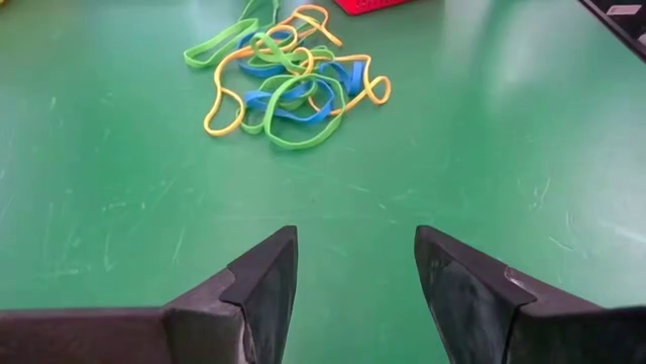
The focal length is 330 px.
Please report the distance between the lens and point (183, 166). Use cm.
approximately 21.3 cm

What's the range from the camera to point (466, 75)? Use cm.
approximately 27.4 cm

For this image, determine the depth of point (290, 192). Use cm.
approximately 20.1 cm

